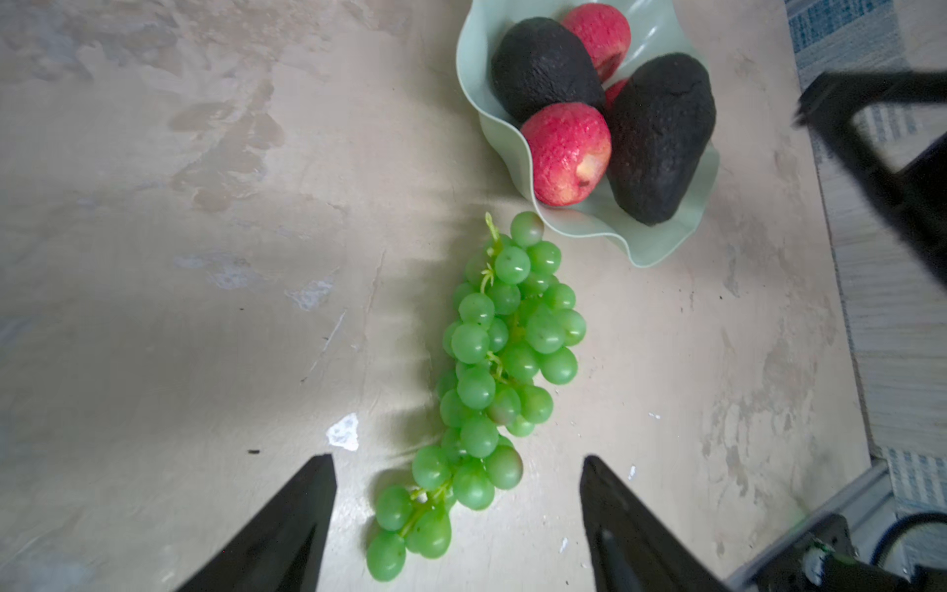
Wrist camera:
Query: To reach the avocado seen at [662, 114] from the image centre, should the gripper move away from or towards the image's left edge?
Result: away from
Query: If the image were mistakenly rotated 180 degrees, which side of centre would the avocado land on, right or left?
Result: left
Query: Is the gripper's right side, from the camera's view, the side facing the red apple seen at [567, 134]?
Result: yes
